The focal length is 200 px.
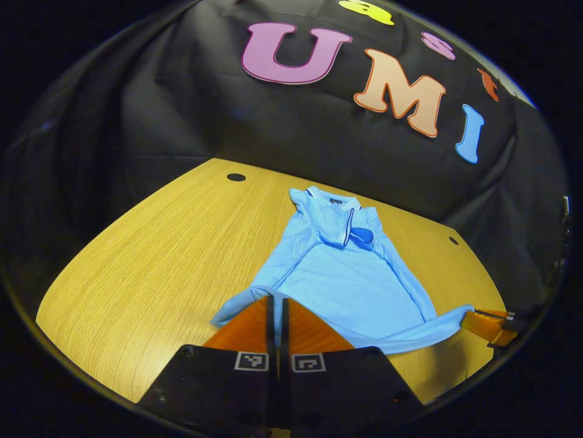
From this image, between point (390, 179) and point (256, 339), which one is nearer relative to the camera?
point (256, 339)

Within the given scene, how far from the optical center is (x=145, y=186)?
0.569 meters

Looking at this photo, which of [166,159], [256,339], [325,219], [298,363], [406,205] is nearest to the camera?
[298,363]

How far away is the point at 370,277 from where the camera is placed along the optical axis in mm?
279

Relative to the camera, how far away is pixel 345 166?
568 millimetres

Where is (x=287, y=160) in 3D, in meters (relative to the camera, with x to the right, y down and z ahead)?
(-0.011, -0.204, 0.578)

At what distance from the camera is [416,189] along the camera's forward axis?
581 mm

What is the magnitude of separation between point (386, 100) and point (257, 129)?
409 millimetres

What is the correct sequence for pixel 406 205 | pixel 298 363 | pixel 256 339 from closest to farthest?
pixel 298 363, pixel 256 339, pixel 406 205

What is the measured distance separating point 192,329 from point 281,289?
12.3 centimetres

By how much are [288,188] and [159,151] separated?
0.476 m

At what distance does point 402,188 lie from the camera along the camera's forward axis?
592 millimetres

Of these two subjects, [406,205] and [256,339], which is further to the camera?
[406,205]

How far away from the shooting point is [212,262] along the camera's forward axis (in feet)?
0.799

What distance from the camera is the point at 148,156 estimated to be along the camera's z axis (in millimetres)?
513

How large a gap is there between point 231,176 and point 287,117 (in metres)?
0.255

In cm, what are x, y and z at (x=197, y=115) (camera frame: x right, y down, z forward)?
(-29.3, -37.7, 48.6)

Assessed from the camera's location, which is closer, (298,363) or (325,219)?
(298,363)

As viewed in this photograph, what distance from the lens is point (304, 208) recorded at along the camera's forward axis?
1.313ft

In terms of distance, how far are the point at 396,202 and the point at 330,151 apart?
1.027 feet

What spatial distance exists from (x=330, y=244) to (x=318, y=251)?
0.031m

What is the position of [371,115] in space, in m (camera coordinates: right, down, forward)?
(0.239, -0.347, 0.463)

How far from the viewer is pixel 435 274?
0.321 metres
